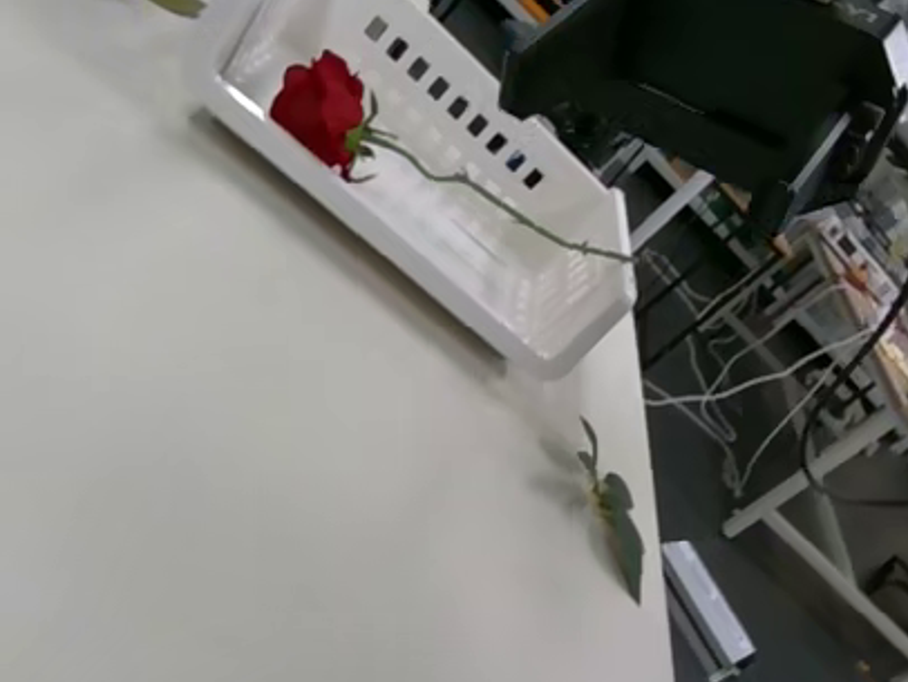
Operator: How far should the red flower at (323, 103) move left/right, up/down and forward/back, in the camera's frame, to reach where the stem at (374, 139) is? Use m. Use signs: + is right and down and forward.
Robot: 0.026, 0.004, 0.058
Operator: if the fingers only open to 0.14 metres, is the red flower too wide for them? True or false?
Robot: False
